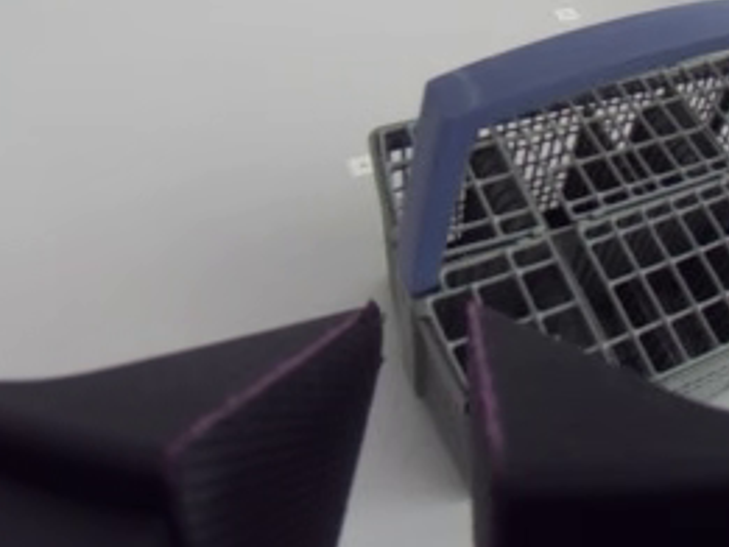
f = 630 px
- Tell me if the surface at column 671, row 196 is beyond 0.1m from the camera. Return a boolean.
- True
- Looking at this photo, what's the depth of the surface at column 629, row 308 in meters?
- 0.230m
- Find the depth of the surface at column 439, row 464. (in meters)
- 0.314m
- is the surface at column 23, row 233 nearer to camera compared to the surface at column 699, row 110
Return a boolean.
- False
